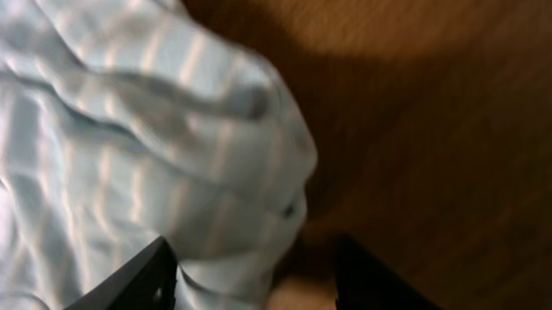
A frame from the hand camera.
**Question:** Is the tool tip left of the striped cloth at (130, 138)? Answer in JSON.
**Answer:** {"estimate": false}

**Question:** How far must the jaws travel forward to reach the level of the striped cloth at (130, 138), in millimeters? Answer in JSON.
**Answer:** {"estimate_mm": 10}

